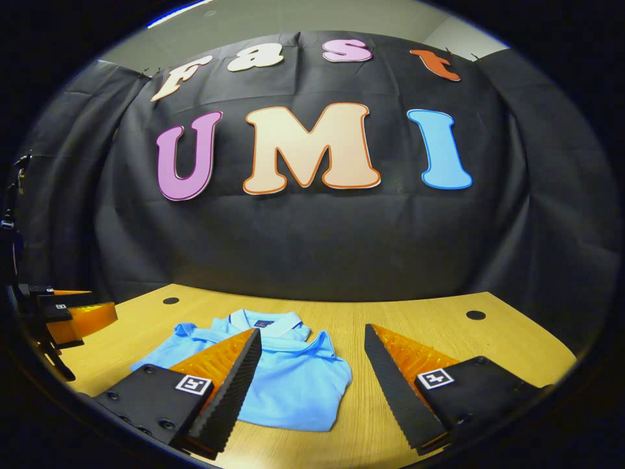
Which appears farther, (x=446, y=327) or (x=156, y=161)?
(x=156, y=161)

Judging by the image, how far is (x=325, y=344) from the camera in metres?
0.318

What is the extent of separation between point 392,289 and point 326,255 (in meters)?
0.220

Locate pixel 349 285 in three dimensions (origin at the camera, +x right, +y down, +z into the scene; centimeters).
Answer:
(10.3, 15.8, 54.5)

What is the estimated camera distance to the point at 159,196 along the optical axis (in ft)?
1.785

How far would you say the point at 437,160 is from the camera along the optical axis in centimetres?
47.7

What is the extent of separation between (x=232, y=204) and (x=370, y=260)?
407mm

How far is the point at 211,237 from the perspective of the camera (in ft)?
1.821

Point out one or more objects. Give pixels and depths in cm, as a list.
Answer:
- shirt (292, 384): 22.6 cm

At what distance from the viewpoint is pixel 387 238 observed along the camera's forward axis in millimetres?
515

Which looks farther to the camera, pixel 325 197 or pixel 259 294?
pixel 259 294

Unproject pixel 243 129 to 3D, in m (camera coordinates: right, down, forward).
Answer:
(-0.200, -0.350, 0.513)

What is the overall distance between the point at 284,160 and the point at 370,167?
0.225 metres

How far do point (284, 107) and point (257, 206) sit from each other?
0.354 meters

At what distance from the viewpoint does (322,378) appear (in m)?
0.244

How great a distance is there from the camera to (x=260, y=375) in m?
0.234

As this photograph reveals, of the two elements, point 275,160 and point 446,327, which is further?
point 275,160

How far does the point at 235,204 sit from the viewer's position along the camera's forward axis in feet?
1.754
